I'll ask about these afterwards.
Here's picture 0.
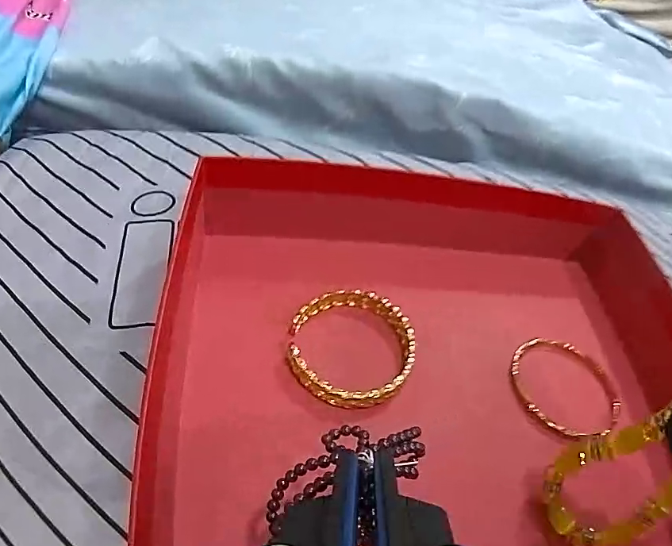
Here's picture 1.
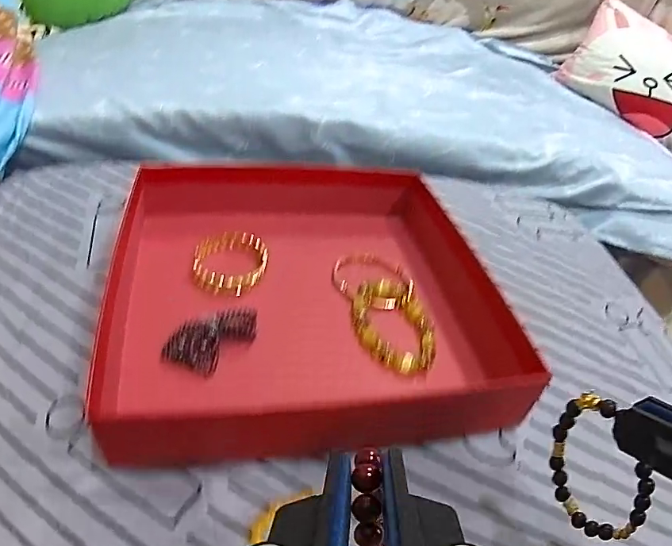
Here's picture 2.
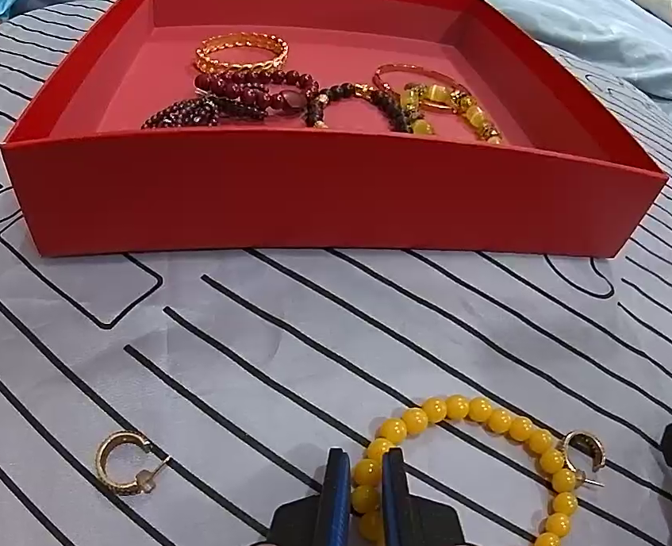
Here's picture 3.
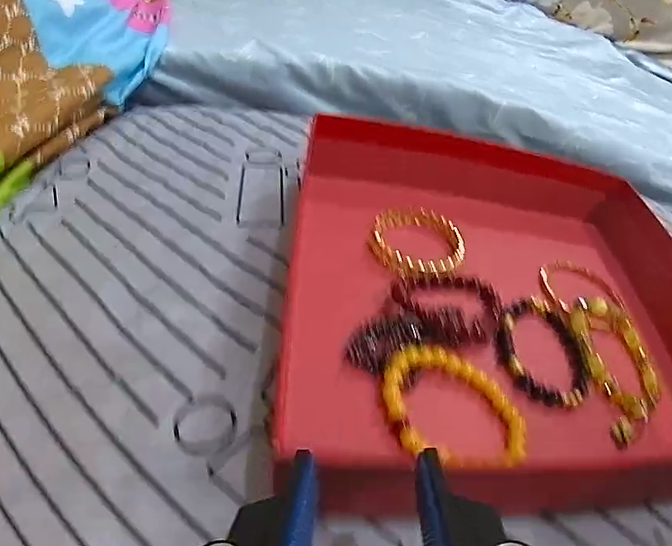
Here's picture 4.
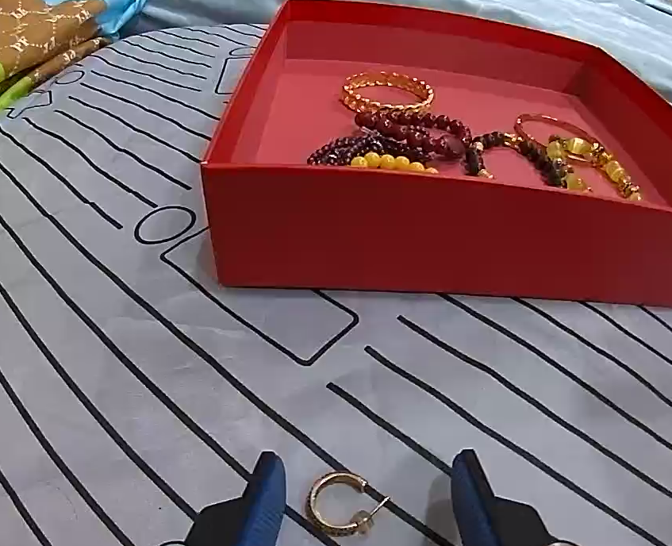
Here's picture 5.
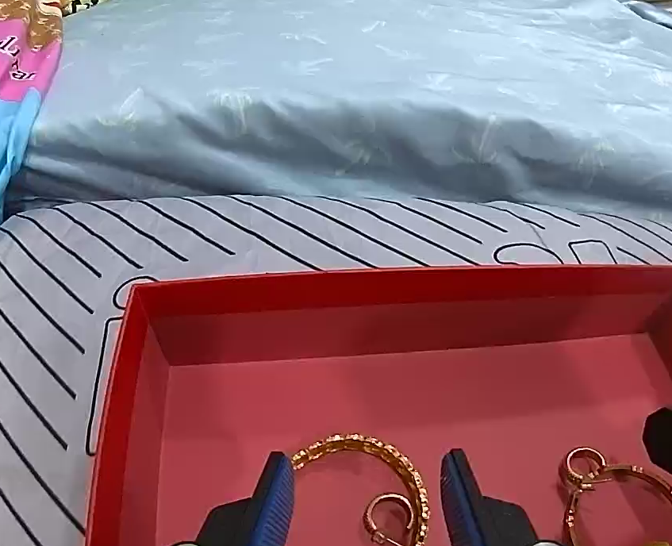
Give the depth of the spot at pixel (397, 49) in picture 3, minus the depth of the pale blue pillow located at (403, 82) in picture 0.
15.8cm
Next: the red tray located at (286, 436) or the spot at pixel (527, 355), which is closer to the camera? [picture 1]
the red tray located at (286, 436)
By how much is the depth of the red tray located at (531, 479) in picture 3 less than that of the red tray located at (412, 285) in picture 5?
4.4cm
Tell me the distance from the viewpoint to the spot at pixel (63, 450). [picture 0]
16.1cm
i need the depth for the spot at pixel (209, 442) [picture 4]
12.7cm
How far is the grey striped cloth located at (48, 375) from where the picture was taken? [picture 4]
13.7cm
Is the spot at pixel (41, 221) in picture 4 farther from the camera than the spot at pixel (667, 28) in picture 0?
no
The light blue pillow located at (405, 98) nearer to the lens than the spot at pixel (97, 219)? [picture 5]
no
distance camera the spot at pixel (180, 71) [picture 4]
32.4cm
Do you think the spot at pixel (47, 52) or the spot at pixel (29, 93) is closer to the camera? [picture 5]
the spot at pixel (29, 93)
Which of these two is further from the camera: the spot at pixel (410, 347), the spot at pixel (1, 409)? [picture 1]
the spot at pixel (410, 347)
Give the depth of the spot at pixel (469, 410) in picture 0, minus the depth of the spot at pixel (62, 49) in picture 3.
-17.0cm
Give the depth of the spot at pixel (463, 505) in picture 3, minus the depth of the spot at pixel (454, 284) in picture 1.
-26.5cm
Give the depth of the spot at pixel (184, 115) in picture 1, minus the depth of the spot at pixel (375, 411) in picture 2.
37.4cm
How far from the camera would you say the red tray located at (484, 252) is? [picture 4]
15.4cm
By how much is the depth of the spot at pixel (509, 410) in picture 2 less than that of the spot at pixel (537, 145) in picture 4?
11.9cm
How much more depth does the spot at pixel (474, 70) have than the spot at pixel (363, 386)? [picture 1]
66.4cm
